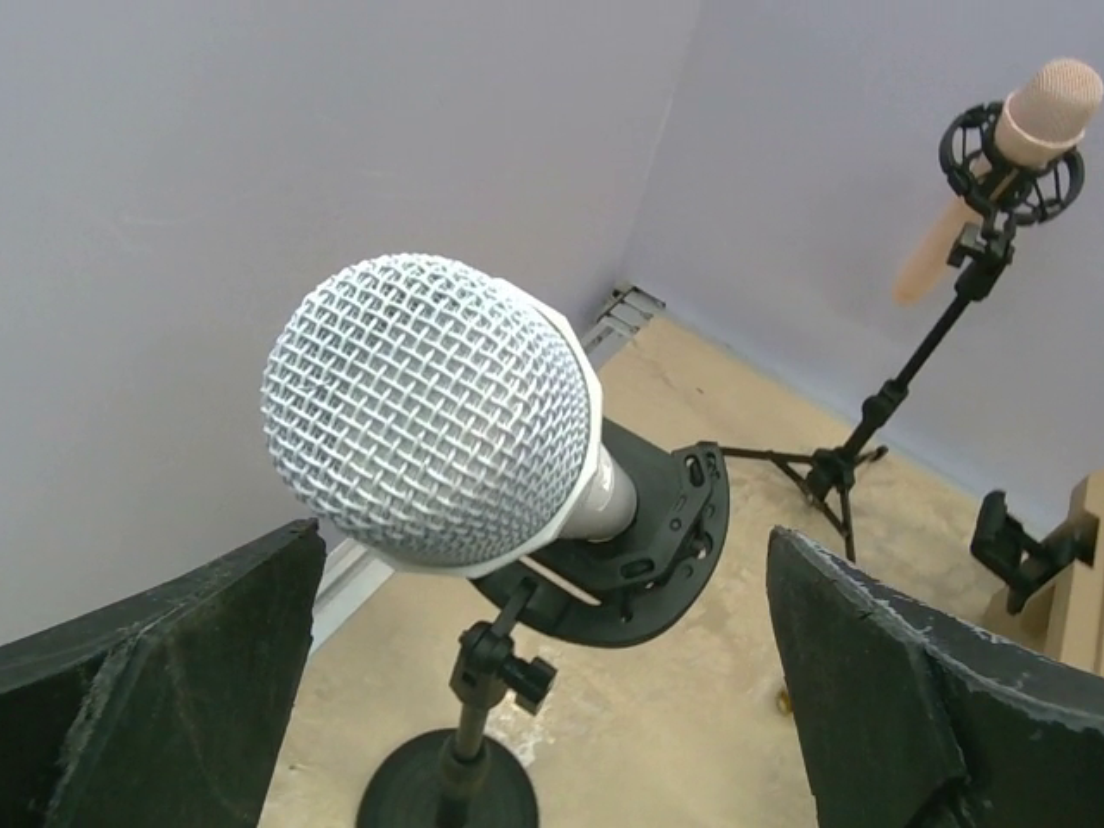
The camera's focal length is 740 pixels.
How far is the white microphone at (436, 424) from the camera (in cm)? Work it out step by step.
Actual size ≈ 5.3 cm
Opposite edges: (381, 255), (485, 573)
Apparent size = √((485 - 381)² + (573 - 255)²) = 335 px
Distance = focal length · actual size / apparent size = 740 · 5.3 / 335 = 11.7 cm
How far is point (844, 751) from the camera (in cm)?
10.4
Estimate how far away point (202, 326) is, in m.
0.364
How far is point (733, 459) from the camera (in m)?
0.692
